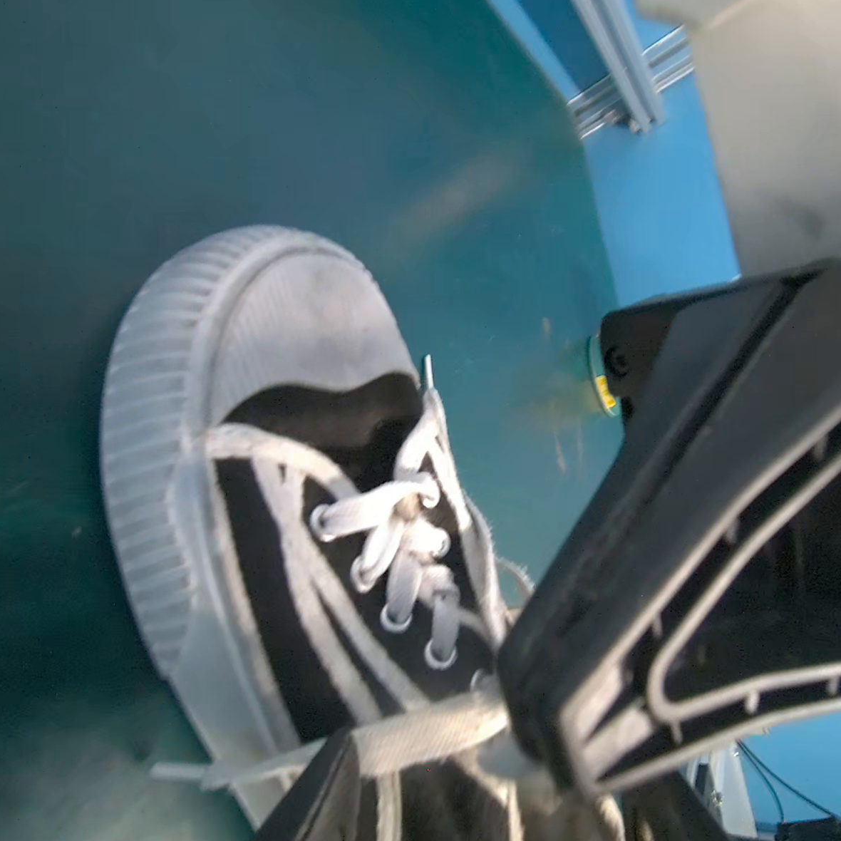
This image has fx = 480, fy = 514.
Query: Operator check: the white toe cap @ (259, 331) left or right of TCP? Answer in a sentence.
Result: For alignment with the white toe cap @ (259, 331), the direction of travel is left.
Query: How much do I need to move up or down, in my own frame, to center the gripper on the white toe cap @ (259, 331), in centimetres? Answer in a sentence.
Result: The gripper-frame vertical offset from the gripper line to the white toe cap @ (259, 331) comes out to 6.3cm up.
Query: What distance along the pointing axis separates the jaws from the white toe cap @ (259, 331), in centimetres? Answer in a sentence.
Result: Along where the gripper points, the separation between its tips and the white toe cap @ (259, 331) is 5.3cm.
